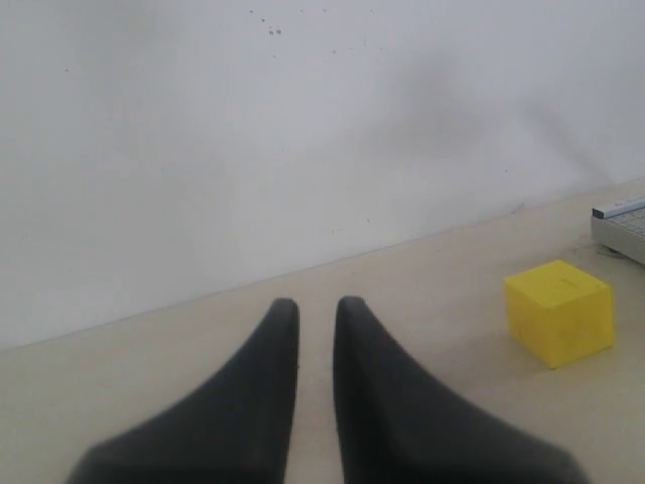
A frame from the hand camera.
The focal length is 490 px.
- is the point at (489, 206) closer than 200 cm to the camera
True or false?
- True
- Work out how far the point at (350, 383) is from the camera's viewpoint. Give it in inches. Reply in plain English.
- From the viewpoint of this photo, the point at (350, 383) is 3.6 in away.
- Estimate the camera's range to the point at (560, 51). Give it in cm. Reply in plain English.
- The distance between the lens and the point at (560, 51) is 65.8 cm.
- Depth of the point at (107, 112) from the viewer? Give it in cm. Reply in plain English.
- Measured from the camera, the point at (107, 112) is 59.3 cm away.
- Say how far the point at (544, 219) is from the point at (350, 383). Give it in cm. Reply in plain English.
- Taking depth into account, the point at (544, 219) and the point at (350, 383) are 66.6 cm apart.
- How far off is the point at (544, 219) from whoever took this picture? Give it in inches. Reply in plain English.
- Along the camera's viewing axis, the point at (544, 219) is 27.0 in out.
